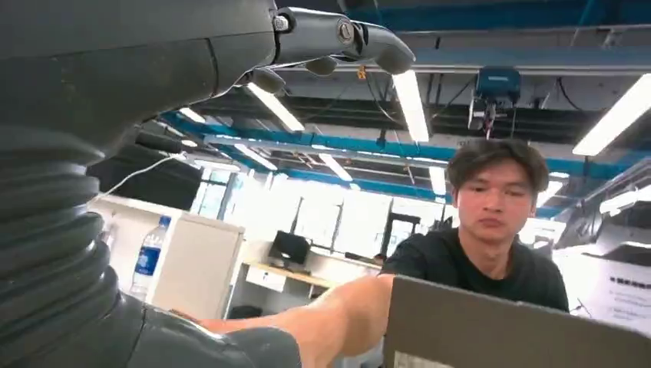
Between the surface at column 399, row 280 and the surface at column 145, row 193, the object deeper in the scene is the surface at column 145, row 193.
Relative to the camera, the surface at column 173, row 163 sits at a depth of 73.3 cm.
The surface at column 399, row 280 lies at a distance from the surface at column 145, row 193 of about 57.4 cm.
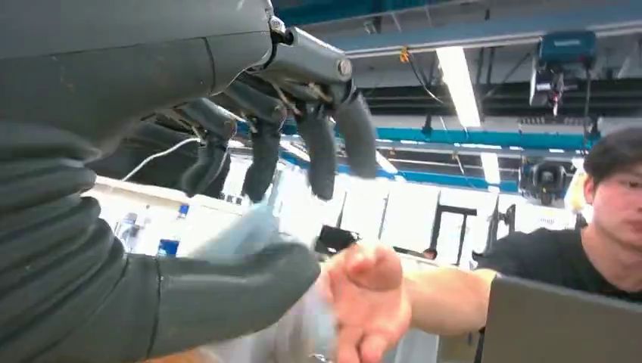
Between the surface at column 516, row 216 and the surface at column 503, row 319, the object deeper in the scene is the surface at column 516, row 216.
Relative to the camera, the surface at column 126, row 175 sits at a depth of 59.9 cm.
The surface at column 503, row 319 lies at a distance from the surface at column 516, row 216 of about 179.1 cm.
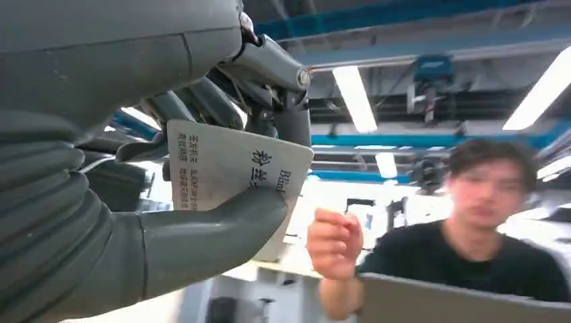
Relative to the camera, the surface at column 379, row 309 sits at a depth of 23.4 cm.
The surface at column 379, row 309 lies at a distance from the surface at column 489, row 301 of about 7.8 cm.
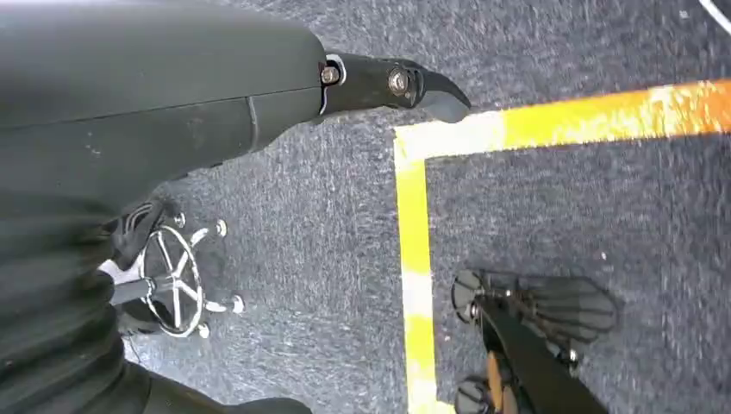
Relative to the camera, the surface at column 492, row 257 sits at a depth of 36.2 cm.
The surface at column 484, row 109 lies at a distance from the surface at column 492, row 257 of about 14.0 cm.
